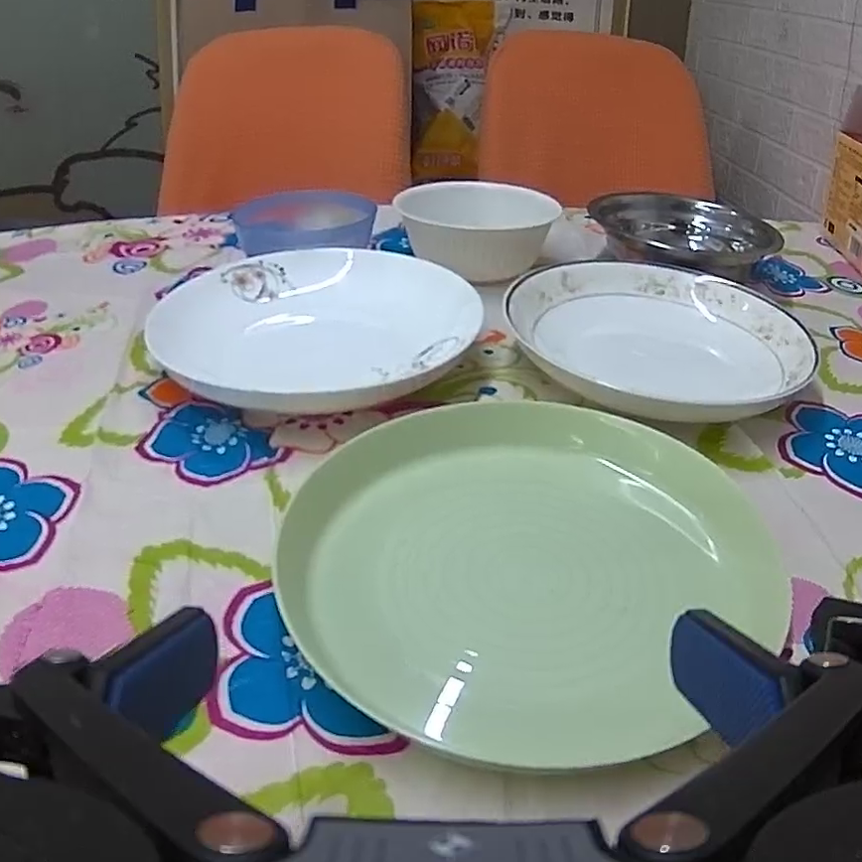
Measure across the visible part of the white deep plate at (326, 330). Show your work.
Physical size ≈ 17.1 cm
Opposite edges: (147, 346), (482, 317)
Apparent size = √((482 − 147)² + (346 − 317)²) = 336 px
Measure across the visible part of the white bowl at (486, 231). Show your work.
Physical size ≈ 8.9 cm
Opposite edges: (407, 231), (548, 231)
Apparent size = 548 − 407 = 141 px
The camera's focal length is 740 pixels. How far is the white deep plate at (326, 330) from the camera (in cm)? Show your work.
Depth = focal length × physical size / apparent size = 740 × 17.1 / 336 = 37.7 cm
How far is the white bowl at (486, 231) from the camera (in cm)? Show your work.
Depth = focal length × physical size / apparent size = 740 × 8.9 / 141 = 46.7 cm
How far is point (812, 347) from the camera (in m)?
0.364
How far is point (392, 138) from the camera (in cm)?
94.5
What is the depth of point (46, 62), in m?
1.259
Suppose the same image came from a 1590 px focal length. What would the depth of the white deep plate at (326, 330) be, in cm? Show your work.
Depth = focal length × physical size / apparent size = 1590 × 17.1 / 336 = 80.9 cm
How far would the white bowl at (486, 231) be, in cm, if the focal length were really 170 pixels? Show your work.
Depth = focal length × physical size / apparent size = 170 × 8.9 / 141 = 10.7 cm
